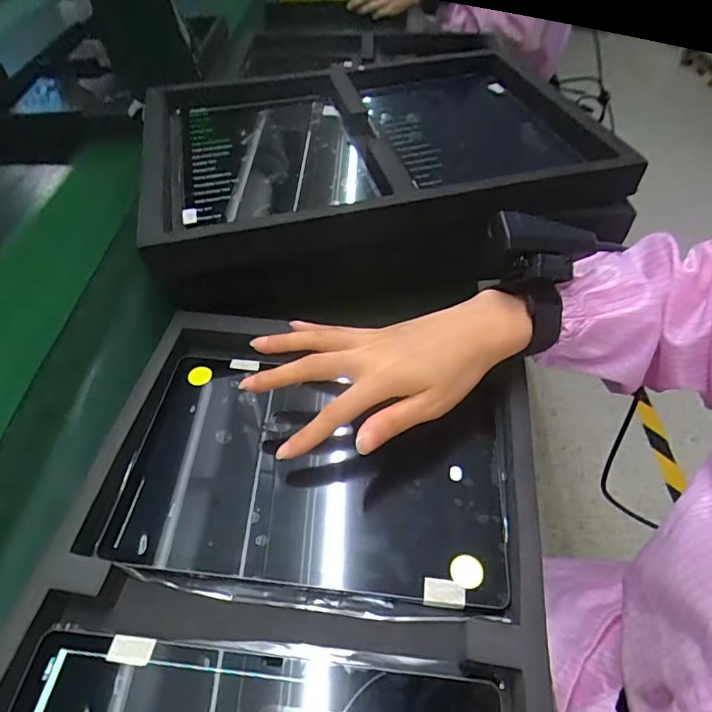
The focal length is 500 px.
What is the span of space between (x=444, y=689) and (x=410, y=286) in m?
0.306

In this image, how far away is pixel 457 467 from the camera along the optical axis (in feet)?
1.139

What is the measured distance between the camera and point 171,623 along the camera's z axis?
0.288 metres

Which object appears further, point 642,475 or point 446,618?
point 642,475

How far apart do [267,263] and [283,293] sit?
0.038 metres

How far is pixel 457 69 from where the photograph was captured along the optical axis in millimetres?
525

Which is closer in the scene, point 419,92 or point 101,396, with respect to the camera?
point 101,396

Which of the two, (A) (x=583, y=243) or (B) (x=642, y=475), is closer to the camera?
(A) (x=583, y=243)

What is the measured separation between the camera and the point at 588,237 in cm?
34.3

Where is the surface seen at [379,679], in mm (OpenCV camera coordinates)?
(12, 173, 266)

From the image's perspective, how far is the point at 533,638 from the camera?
0.265 meters

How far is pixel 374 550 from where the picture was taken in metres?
0.313

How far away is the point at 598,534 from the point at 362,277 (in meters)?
0.942

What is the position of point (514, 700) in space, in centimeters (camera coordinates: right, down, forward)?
(8.1, 17.6, 25.5)

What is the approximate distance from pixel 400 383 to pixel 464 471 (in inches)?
3.21

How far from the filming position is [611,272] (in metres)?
0.346

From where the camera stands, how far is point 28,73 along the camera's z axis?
2.829ft

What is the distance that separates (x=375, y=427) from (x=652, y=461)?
1.097 meters

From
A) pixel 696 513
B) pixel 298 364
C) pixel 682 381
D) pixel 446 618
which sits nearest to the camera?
pixel 696 513

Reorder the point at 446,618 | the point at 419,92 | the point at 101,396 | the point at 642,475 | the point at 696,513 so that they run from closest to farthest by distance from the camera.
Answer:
the point at 696,513 → the point at 446,618 → the point at 101,396 → the point at 419,92 → the point at 642,475

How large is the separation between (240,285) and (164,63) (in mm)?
291

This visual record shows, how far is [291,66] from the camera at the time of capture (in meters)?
0.773

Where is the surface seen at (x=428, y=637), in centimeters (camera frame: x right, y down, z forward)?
(4.1, 15.9, 28.2)
